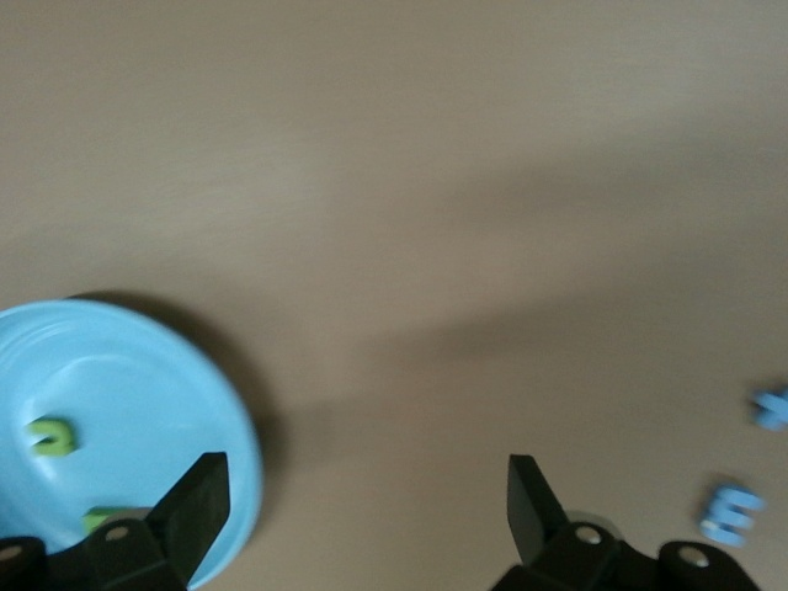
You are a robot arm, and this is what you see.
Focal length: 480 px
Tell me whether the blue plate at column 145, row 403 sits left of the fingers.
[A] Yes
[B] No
[A]
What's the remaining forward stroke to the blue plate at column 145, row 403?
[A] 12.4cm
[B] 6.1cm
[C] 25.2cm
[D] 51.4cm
[A]
